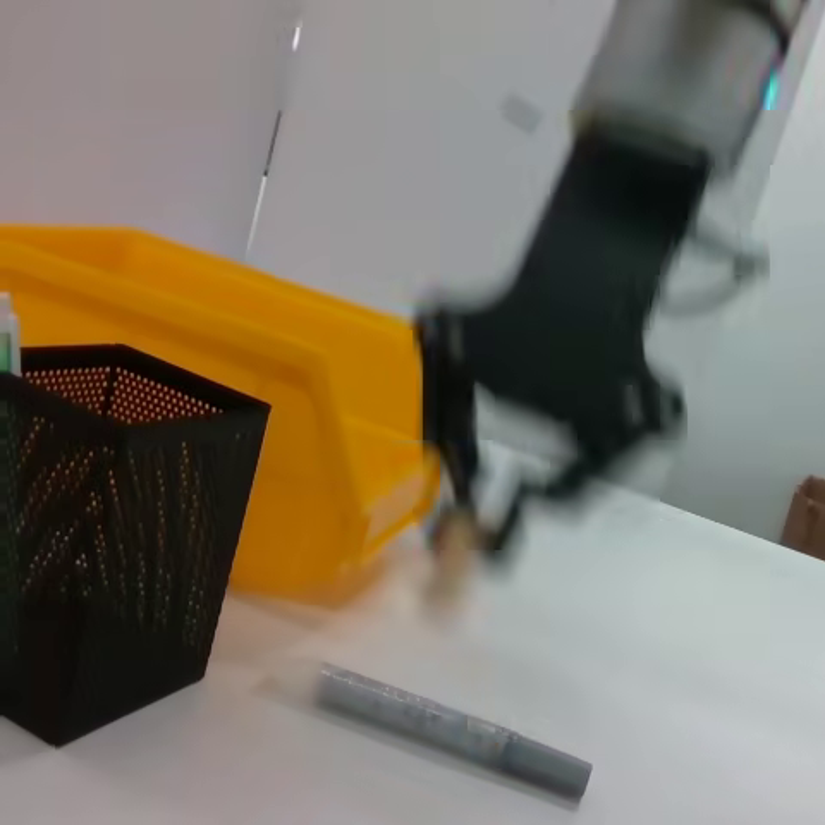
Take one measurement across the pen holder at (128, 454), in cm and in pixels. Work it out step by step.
Physical size ≈ 12.8 cm
Opposite edges: (134, 351), (134, 708)
Size in pixels = 708 - 351 = 357 px
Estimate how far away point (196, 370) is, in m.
0.448
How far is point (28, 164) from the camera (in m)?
0.612
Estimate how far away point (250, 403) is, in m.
0.371
